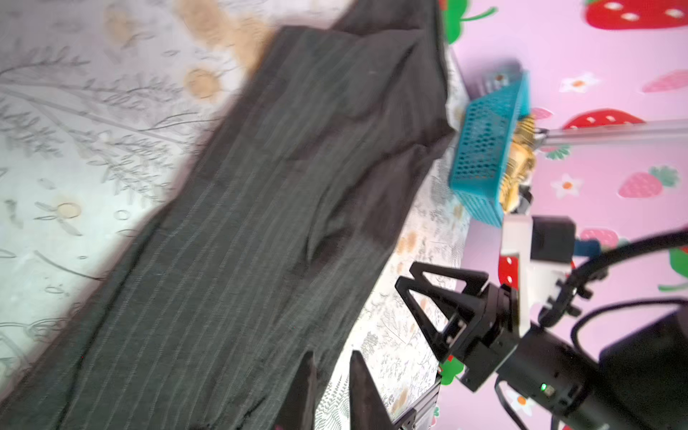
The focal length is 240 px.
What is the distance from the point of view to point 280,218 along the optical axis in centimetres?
22.4

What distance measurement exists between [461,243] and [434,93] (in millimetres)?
428

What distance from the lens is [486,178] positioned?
0.462 metres

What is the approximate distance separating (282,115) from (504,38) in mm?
468

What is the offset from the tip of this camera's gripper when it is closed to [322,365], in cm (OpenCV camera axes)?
(-1.5, 11.7, 21.3)

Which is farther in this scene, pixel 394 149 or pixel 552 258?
pixel 394 149

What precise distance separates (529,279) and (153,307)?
26.5 centimetres

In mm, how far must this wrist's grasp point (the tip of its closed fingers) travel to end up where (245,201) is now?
143

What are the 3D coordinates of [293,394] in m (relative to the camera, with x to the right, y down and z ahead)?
(-0.012, 0.047, 0.071)

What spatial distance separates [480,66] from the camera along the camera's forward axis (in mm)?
495

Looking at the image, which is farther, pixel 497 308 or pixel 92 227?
pixel 497 308

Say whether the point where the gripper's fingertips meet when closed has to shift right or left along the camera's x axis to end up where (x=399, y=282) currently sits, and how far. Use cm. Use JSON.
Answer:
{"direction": "right", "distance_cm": 7.0}

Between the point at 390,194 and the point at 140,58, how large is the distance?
0.298 meters

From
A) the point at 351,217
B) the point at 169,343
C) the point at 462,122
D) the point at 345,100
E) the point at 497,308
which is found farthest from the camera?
the point at 462,122

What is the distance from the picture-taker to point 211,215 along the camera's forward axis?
179 mm

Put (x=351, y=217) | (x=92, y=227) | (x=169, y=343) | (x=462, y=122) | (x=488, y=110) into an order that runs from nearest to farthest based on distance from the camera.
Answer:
(x=92, y=227) → (x=169, y=343) → (x=351, y=217) → (x=488, y=110) → (x=462, y=122)

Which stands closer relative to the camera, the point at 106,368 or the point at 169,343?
the point at 106,368

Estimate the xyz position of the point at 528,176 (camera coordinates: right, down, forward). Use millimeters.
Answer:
(464, -108, 578)

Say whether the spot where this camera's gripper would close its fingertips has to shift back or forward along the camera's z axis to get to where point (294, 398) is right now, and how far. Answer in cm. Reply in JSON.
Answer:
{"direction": "back", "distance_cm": 2.5}

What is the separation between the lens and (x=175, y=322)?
17.3 centimetres

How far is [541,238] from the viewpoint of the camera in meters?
0.176

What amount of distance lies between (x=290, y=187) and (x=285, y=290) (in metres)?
0.096

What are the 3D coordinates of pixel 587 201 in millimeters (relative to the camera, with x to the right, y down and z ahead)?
(630, -54, 602)

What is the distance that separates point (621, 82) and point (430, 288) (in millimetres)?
593

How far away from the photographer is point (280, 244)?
0.228m

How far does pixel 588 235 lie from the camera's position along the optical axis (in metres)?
0.592

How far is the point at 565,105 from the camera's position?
55.0 cm
